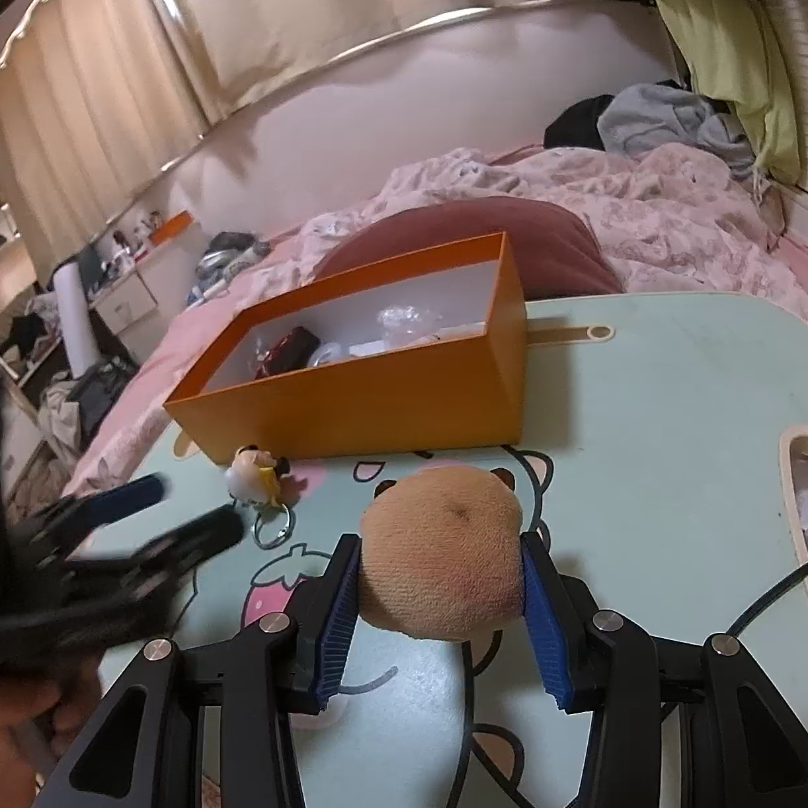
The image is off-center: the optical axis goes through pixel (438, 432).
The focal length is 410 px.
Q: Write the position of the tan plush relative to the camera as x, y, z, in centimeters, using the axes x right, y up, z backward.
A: 0.1, -3.3, -9.8
